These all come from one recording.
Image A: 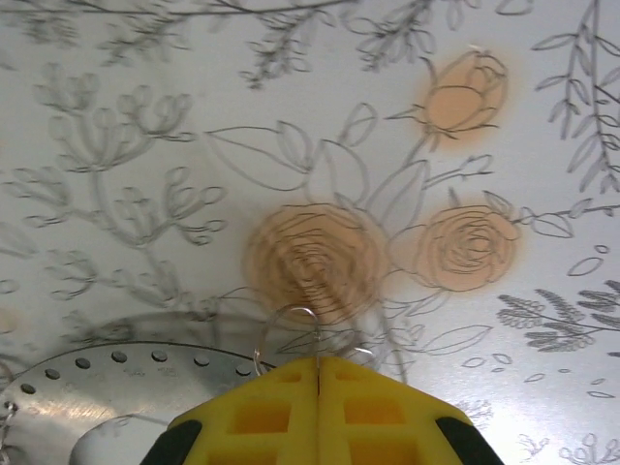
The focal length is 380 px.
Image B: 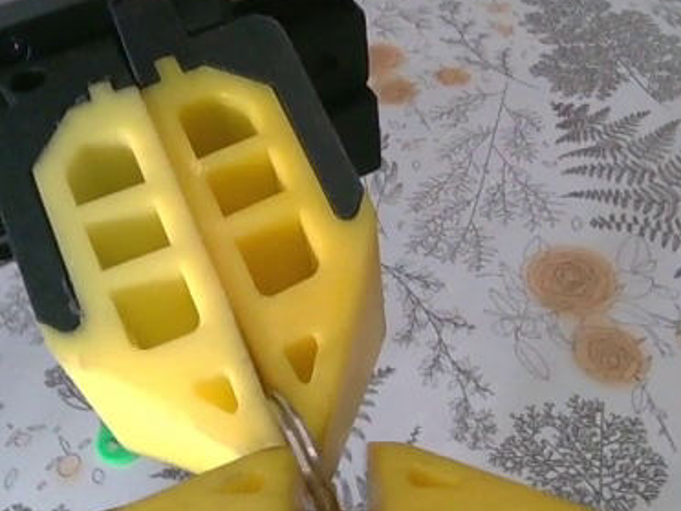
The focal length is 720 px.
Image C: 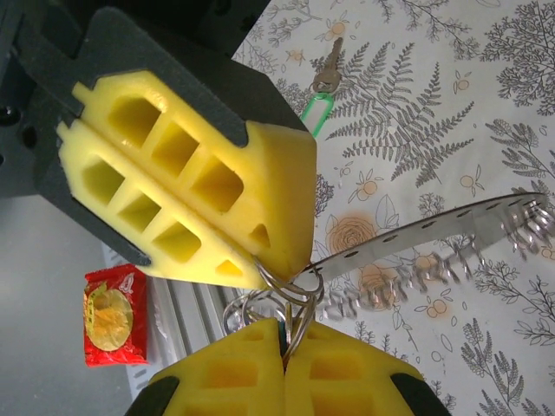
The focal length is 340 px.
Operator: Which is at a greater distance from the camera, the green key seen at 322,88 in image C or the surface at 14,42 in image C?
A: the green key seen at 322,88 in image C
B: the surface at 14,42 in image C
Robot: A: the green key seen at 322,88 in image C
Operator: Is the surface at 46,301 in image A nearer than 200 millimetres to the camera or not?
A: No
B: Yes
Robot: B: Yes
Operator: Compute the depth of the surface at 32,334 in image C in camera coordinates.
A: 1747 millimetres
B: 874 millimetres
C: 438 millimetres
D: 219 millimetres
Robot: C: 438 millimetres
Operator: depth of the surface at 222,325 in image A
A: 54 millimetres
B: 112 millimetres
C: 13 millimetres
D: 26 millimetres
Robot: B: 112 millimetres
